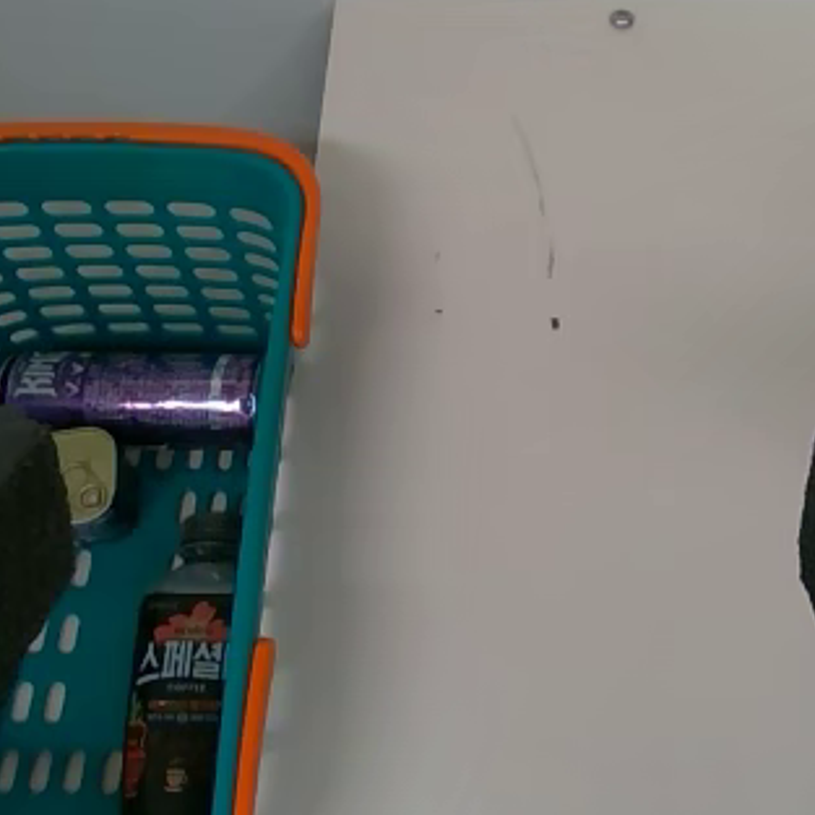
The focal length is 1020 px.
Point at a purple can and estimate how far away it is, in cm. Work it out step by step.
Location: (152, 399)
Opposite edges: (126, 355), (126, 438)
Size in the image = 438 - 355 = 83 px
Physical size ≈ 4.8 cm
Depth = focal length * physical size / size in the image = 1020 * 4.8 / 83 = 59.0 cm
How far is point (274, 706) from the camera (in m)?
0.418
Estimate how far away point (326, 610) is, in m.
0.437
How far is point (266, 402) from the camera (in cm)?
41.1
